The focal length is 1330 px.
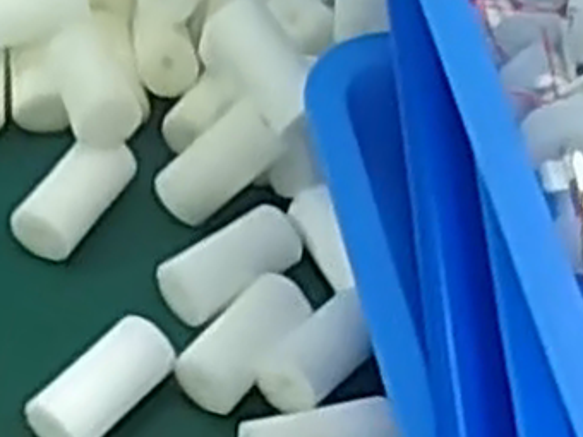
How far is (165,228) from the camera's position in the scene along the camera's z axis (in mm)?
404

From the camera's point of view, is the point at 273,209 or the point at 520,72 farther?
the point at 273,209

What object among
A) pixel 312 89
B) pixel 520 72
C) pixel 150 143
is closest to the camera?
pixel 520 72

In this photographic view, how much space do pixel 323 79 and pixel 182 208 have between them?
0.196 feet

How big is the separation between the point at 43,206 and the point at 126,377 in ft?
0.22

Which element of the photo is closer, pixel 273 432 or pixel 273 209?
pixel 273 432

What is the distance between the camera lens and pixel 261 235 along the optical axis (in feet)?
1.29

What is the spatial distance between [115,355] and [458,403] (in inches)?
3.96

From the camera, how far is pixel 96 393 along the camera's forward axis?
350mm

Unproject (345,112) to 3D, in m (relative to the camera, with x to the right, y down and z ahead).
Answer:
(0.015, -0.030, 0.379)

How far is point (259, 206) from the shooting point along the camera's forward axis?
40.1 cm

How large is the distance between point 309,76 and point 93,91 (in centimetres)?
6.6

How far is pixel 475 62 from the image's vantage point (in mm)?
315

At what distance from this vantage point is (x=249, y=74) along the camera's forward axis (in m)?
0.38

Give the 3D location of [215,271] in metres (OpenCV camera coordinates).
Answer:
(-0.022, 0.015, 0.384)

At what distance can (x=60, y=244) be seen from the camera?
1.279ft

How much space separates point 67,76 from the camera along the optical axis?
407 millimetres

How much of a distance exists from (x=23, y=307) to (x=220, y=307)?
0.195 ft

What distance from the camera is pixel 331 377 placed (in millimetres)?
367

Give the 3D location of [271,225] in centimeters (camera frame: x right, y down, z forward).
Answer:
(-0.6, 0.2, 39.8)

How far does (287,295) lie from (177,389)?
4.1cm

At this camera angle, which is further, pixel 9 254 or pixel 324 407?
pixel 9 254

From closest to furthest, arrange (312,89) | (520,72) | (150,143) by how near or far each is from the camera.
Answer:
(520,72)
(312,89)
(150,143)
